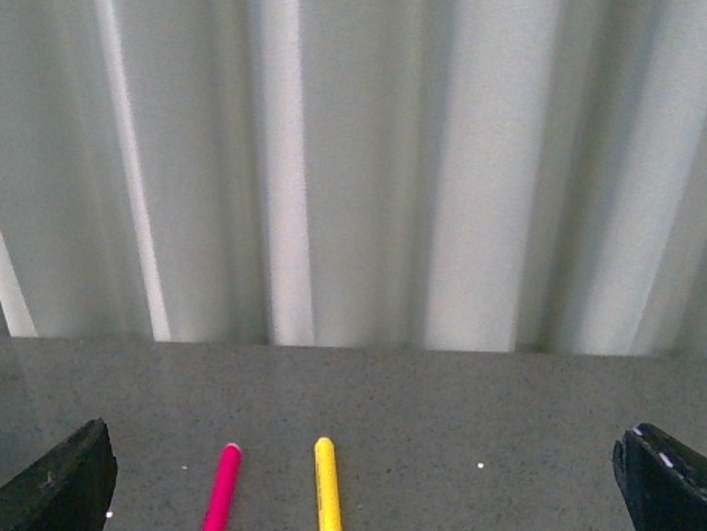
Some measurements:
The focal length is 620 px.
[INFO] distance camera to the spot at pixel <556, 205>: 61.2 centimeters
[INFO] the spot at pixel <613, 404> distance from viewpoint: 57.1 centimeters
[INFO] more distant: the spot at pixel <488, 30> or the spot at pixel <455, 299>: the spot at pixel <455, 299>
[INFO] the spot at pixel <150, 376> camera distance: 59.0 centimeters
